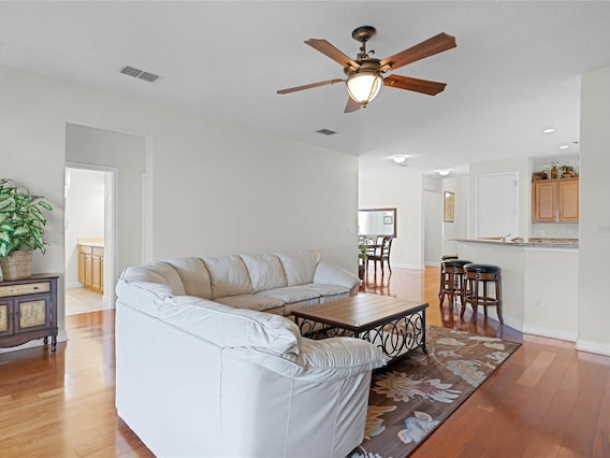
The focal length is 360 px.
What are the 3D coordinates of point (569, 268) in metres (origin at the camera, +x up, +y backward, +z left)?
(-0.42, -4.04, -2.86)

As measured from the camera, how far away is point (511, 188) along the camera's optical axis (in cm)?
776

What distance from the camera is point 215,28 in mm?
2663

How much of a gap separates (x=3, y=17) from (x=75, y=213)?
517 centimetres

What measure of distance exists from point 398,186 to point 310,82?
7.14 metres

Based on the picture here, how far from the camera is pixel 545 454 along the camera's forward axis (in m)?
2.02

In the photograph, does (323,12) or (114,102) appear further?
(114,102)

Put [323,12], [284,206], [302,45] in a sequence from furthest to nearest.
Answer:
[284,206], [302,45], [323,12]

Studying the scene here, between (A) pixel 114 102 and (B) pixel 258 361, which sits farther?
(A) pixel 114 102

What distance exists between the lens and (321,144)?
21.0 ft

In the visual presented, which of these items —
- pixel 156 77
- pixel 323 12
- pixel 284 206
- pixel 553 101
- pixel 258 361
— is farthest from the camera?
pixel 284 206

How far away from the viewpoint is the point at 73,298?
583 centimetres

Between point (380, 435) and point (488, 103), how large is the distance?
12.7ft

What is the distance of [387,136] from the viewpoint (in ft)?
19.1

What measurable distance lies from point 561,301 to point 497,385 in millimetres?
1863

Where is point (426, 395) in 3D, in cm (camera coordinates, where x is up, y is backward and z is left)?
(-119, -264, -87)

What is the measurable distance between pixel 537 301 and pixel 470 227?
4354 millimetres

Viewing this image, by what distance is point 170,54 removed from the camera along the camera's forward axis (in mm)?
3058

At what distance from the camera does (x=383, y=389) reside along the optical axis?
2.72m

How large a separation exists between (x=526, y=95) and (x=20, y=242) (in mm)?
5318

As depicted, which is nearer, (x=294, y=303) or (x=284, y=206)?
(x=294, y=303)

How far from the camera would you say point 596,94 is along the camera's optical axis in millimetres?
3544

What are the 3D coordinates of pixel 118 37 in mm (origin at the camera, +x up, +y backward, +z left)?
(1481, -2762, 1441)
